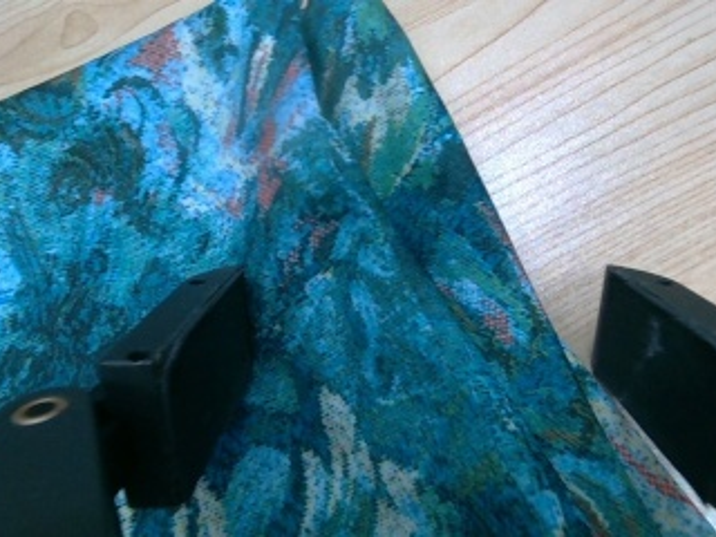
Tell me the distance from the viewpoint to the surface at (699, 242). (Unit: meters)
0.110 m

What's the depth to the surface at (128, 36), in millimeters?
147 mm

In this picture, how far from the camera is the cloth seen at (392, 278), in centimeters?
7.6 cm

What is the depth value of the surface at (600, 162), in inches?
4.7 in

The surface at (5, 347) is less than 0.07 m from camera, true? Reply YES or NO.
NO

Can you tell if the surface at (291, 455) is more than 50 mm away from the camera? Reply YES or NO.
YES

